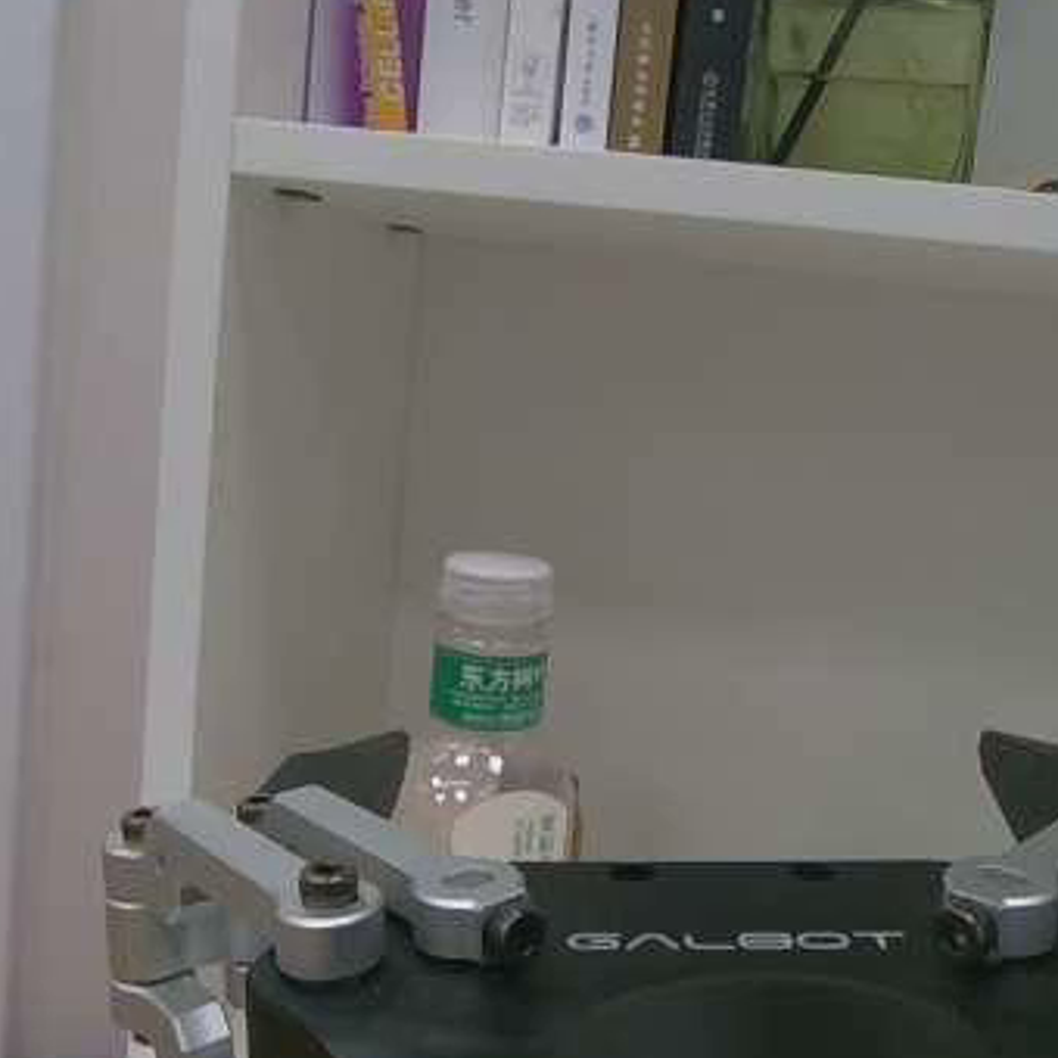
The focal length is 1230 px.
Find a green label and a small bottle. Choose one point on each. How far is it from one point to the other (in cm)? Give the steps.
Green label: pixel (486, 692), depth ≈ 42.5 cm
Small bottle: pixel (900, 101), depth ≈ 48.3 cm
Difference across the image ≈ 27.3 cm
Depth difference = 48.3 − 42.5 = 5.8 cm
Distance = √(difference across the image² + depth difference²) = √(27.3² + 5.8²) = 27.9 cm
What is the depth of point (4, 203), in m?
0.653
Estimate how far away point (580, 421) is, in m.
0.633
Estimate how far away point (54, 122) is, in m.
0.649
